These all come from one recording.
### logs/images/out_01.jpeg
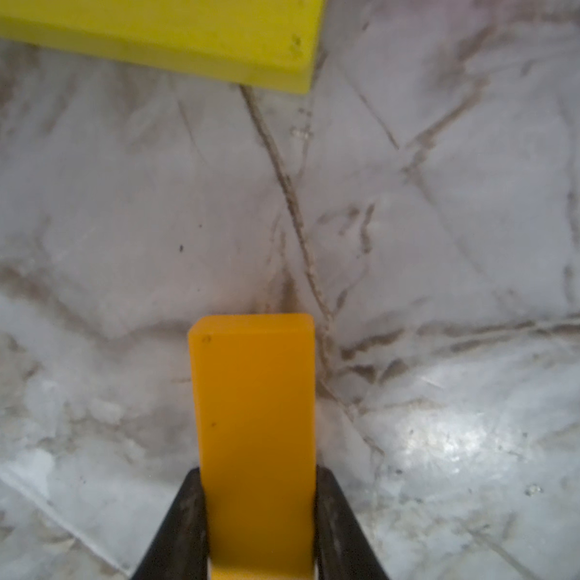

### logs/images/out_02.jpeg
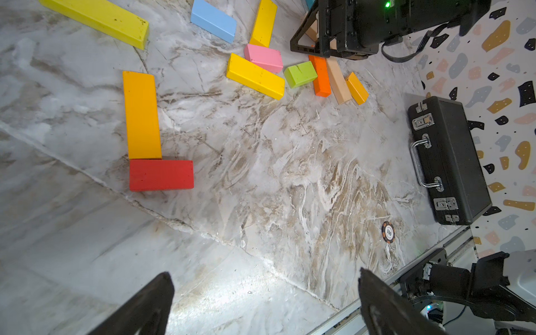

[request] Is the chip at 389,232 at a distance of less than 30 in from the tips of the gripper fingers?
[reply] yes
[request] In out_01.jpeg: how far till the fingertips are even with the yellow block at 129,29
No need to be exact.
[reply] 1 in
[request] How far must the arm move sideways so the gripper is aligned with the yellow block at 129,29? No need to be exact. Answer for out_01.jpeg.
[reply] 1 in to the left
